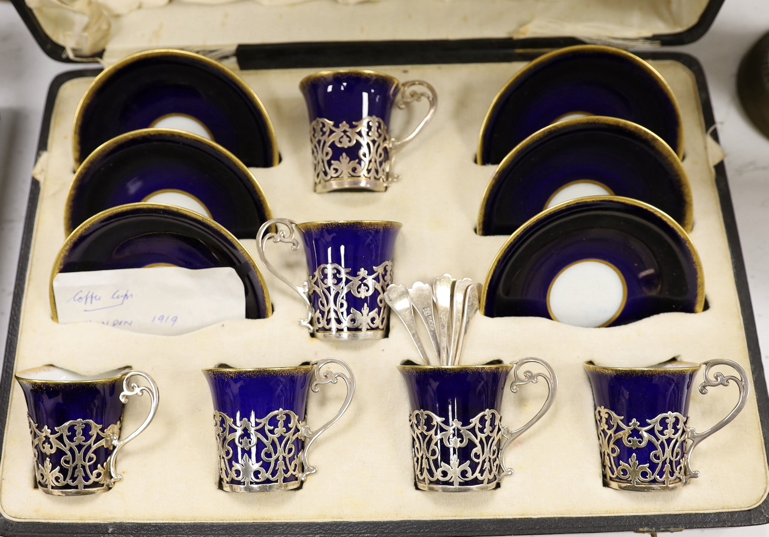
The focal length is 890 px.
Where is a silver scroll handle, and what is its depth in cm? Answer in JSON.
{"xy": [315, 389], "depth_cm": 43.4}
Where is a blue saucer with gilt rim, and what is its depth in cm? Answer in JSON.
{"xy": [596, 265], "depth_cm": 45.8}
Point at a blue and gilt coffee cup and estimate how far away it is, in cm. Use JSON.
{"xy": [654, 421], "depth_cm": 41.3}
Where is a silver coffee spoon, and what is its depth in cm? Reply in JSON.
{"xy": [443, 312], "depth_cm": 44.5}
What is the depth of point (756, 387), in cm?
44.5
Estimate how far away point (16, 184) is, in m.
0.526
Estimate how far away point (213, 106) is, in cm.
48.9
